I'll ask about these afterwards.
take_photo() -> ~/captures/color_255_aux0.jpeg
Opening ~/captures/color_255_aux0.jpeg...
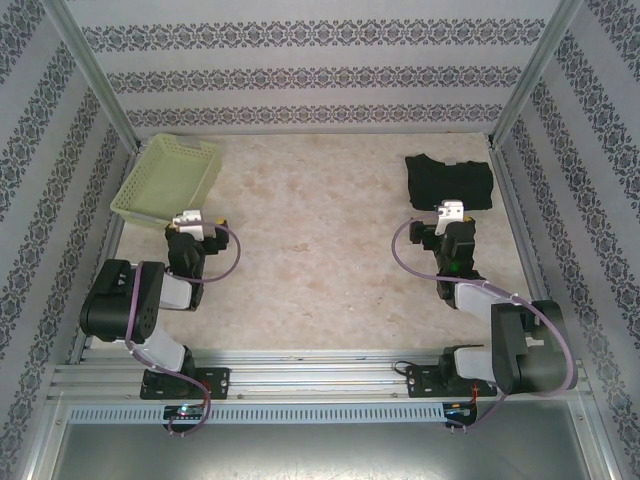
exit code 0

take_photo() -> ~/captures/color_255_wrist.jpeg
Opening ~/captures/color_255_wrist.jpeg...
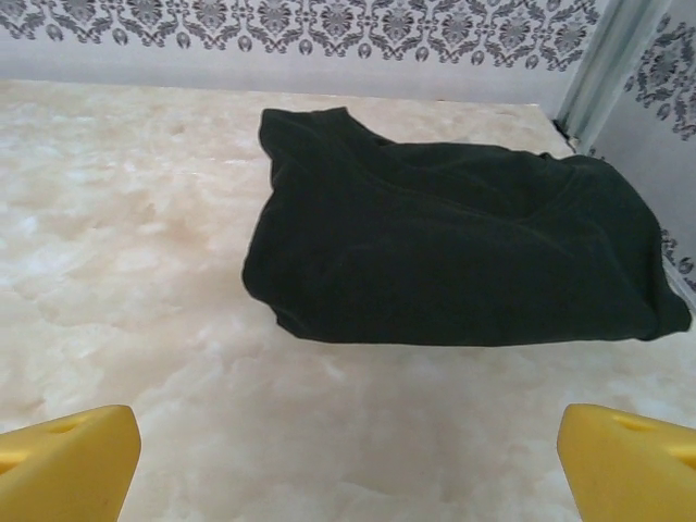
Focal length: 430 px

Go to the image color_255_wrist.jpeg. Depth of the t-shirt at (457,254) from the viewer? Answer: around 22.5 cm
